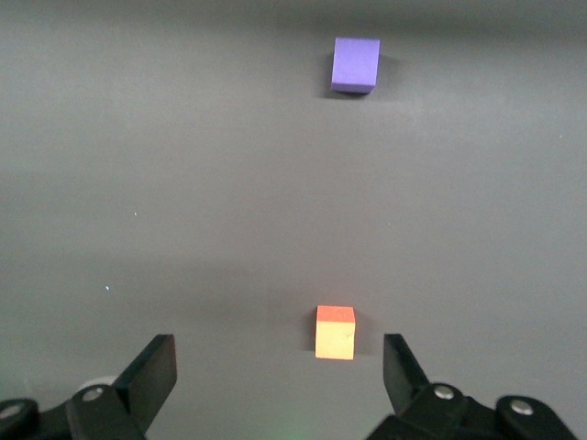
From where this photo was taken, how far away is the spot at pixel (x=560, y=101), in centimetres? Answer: 52.6 centimetres
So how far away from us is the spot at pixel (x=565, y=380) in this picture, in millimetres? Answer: 595 millimetres
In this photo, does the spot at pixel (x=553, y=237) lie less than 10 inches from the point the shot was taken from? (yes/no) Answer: no
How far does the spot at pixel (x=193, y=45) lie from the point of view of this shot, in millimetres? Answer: 557 millimetres
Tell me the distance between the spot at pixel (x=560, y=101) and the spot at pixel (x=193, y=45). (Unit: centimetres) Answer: 56.8 centimetres
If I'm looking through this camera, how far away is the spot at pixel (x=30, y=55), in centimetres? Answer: 58.1 centimetres
